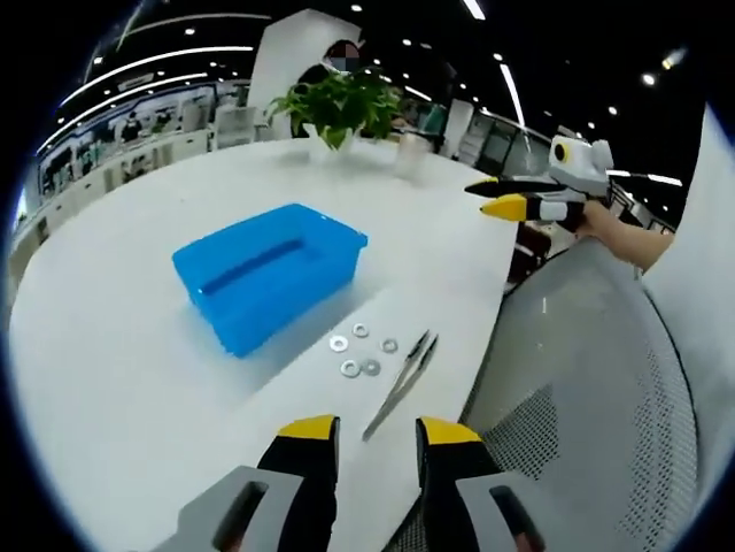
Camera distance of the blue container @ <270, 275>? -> 24.7 centimeters.
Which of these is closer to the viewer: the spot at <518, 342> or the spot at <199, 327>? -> The spot at <199, 327>.
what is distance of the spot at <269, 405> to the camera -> 15.2 centimeters.
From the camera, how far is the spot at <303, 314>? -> 22.2 centimeters.
